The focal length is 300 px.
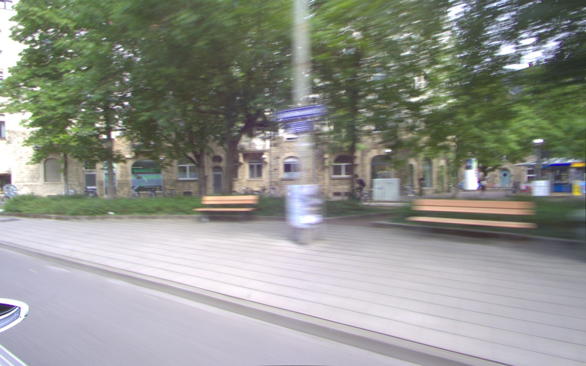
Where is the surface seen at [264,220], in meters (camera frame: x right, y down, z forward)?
(-0.95, 1.02, 9.88)

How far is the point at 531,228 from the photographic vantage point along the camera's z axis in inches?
246

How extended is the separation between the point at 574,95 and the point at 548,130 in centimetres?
1646

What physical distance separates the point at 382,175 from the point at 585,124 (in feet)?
53.0

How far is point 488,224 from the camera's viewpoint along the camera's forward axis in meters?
5.80

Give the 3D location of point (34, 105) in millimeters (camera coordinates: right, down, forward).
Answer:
(-10554, -3262, 12233)

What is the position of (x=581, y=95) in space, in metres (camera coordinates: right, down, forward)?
(6.74, -2.11, 7.00)

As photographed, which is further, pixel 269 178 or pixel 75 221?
pixel 269 178

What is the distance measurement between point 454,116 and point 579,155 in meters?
18.7

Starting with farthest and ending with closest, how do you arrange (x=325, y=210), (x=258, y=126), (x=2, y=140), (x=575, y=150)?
(x=2, y=140)
(x=575, y=150)
(x=258, y=126)
(x=325, y=210)

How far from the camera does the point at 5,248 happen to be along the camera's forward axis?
7.43 metres

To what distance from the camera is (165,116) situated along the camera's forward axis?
406 inches

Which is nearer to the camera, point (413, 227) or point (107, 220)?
point (413, 227)

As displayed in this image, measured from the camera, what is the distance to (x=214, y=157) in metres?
29.7

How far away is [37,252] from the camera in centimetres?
681

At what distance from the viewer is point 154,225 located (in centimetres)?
972

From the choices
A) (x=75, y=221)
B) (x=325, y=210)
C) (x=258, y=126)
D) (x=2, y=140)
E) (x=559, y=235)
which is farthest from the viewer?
(x=2, y=140)

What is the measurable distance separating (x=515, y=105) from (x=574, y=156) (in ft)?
54.2

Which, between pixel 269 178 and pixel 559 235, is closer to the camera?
pixel 559 235

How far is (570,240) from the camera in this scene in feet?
18.7

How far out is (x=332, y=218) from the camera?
31.0 ft

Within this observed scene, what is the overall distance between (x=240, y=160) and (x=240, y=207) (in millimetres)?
18613

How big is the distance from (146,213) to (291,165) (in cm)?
2341
